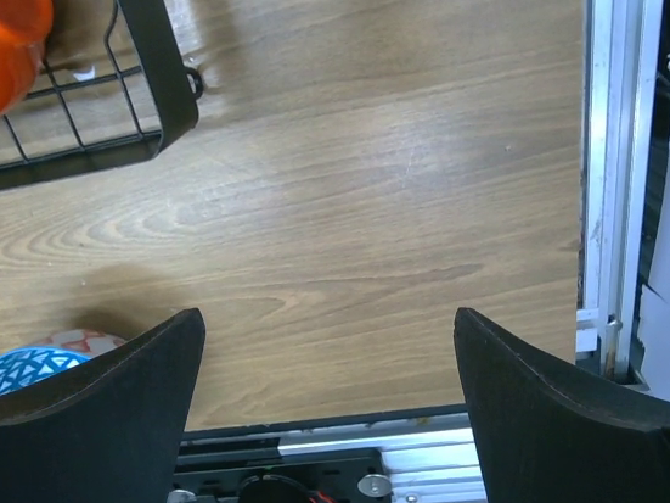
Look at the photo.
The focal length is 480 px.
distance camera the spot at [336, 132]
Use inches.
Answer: Approx. 10.8 inches
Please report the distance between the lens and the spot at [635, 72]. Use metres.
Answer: Approx. 0.286 metres
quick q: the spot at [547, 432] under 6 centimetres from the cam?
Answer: No
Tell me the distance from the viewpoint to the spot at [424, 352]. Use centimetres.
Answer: Approx. 34.7 centimetres
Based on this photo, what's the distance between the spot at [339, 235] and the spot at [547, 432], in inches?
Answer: Approx. 9.2 inches
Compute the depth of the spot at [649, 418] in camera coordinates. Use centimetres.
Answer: Approx. 6.2 centimetres
